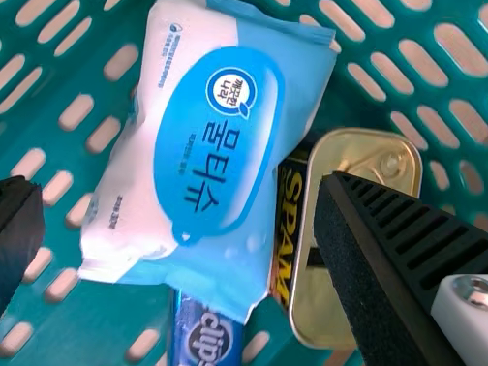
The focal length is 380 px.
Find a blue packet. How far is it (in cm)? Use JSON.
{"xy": [205, 347], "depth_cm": 18.7}
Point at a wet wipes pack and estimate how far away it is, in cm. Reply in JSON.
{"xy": [205, 139], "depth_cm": 14.9}
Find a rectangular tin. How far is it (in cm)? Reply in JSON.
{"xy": [316, 303], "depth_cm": 17.0}
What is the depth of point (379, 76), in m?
0.174
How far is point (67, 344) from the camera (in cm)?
20.1
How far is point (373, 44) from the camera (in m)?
0.161
